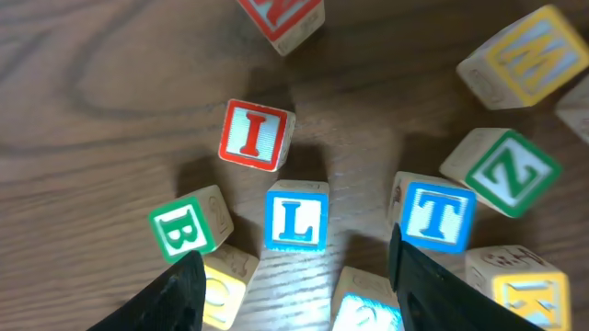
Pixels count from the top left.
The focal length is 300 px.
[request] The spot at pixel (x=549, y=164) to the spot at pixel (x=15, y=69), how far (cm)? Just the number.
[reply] 30.2
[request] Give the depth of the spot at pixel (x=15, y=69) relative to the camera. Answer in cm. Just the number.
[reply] 19.1
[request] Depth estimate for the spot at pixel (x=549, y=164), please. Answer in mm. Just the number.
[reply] 126
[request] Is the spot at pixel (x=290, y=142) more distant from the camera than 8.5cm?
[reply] Yes
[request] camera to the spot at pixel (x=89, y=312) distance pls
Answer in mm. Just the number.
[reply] 205
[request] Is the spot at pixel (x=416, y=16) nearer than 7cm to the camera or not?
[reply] No
